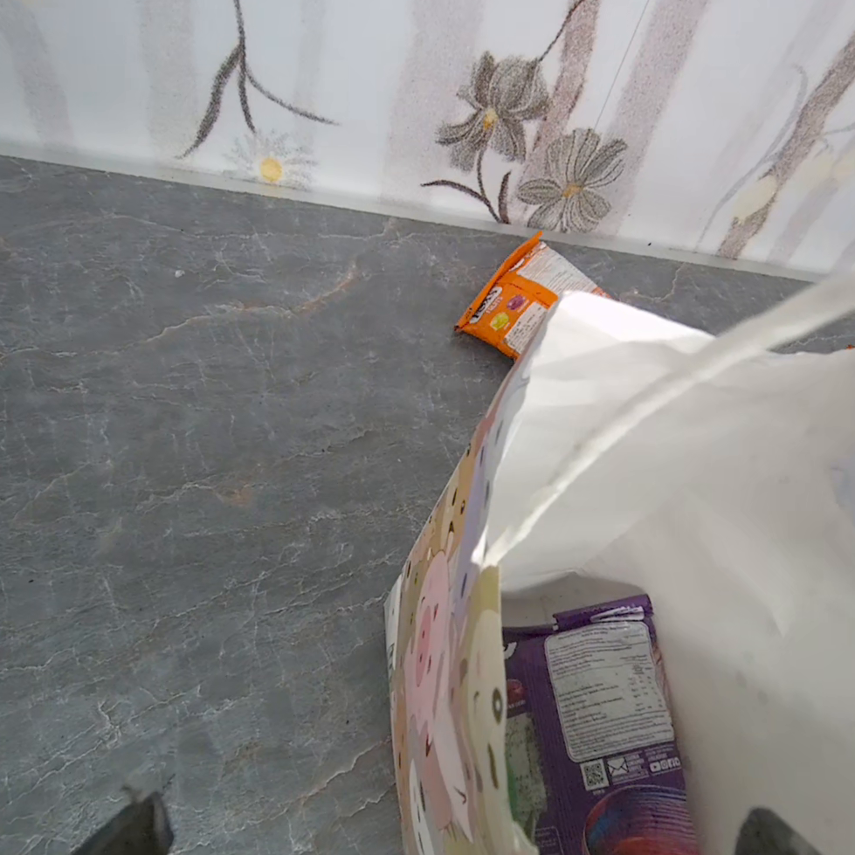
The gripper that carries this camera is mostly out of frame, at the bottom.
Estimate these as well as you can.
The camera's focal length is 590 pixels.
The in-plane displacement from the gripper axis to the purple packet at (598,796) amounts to 7.5cm to the right and 16.7cm down.
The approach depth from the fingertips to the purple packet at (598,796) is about 13.6cm.
